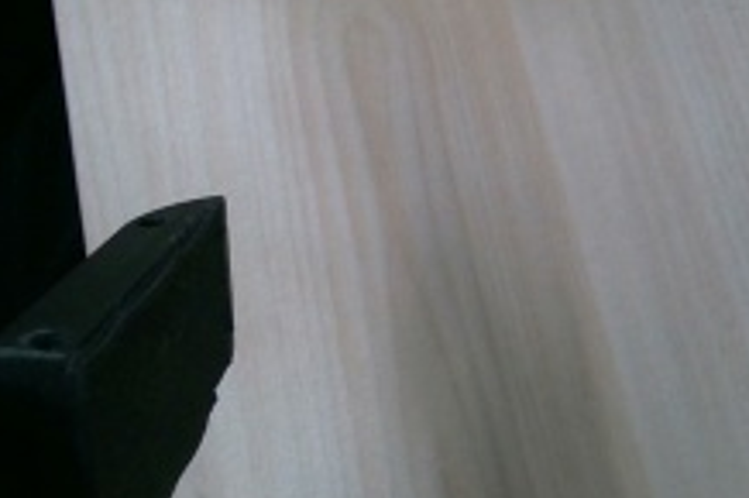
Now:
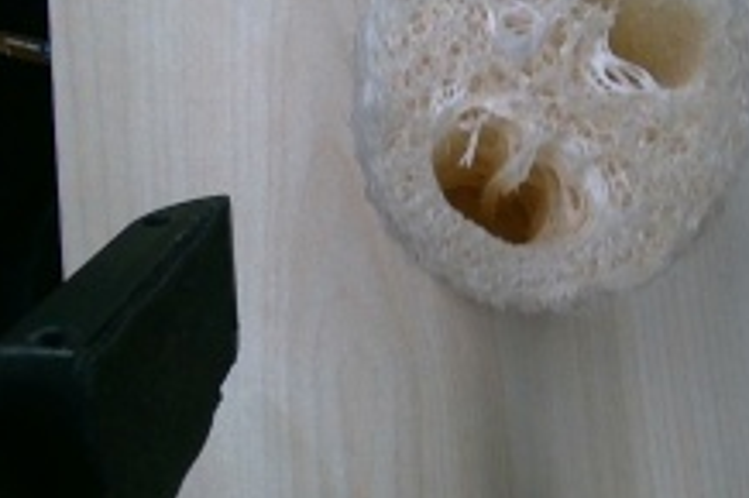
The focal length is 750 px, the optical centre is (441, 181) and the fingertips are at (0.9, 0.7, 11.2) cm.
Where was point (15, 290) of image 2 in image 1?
[8, 169]
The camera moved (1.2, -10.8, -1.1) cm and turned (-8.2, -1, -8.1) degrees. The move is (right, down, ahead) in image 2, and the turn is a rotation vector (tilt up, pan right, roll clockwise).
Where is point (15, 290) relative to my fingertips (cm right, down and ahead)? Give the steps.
Same point in image 1: (8, 169)
Lens distortion: small
Without the rotation = (8, 169) rotated by (8.2, 1, 8.1) degrees = (31, 1)
Shift in y = 1 - 290 = -289 px
Pixels from centre = 1 - 181 = -180 px
Depth = (focal length * move down - pixels from centre * move ahead) / shift = (750 * (-10.8) - (-180) * (-1.1)) / (-289) = (-8100 - 198) / (-289) = -8298 / (-289) = 28.7 cm
Right of the camera ~ -16.5 cm
Down from the camera ~ 4.2 cm
From the fingertips = (right, down, depth) - fingertips = (-16.5, 4.2, 28.7) - (0.9, 0.7, 11.2) = (-17.4, 3.5, 17.5) cm
Between the fingers? no
